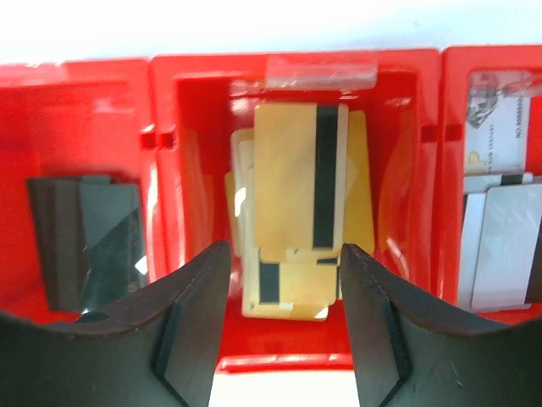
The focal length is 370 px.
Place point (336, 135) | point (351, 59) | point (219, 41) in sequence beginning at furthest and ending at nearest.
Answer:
point (219, 41), point (336, 135), point (351, 59)

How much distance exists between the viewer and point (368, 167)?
0.212 meters

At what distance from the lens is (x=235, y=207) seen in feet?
0.734

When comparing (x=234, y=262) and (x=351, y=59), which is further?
(x=234, y=262)

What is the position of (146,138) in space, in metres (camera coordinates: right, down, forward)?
(-0.052, -0.027, 0.155)

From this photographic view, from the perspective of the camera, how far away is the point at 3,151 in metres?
0.213

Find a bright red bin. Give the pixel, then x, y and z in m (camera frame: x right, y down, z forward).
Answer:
[422,86], at (0.061, -0.047, 0.144)

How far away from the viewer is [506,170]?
0.696 feet

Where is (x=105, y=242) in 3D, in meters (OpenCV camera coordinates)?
(-0.102, 0.024, 0.232)

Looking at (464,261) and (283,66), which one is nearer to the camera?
(283,66)

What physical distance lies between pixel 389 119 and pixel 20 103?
7.98 inches

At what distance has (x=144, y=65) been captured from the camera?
0.493 feet

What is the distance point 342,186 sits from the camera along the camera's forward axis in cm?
20.9

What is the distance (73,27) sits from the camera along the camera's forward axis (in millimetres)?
231

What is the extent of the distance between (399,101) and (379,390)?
12.7cm

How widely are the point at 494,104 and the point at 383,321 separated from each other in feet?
0.603

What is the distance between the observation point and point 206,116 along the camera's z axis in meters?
0.189

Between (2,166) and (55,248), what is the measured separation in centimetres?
5.7
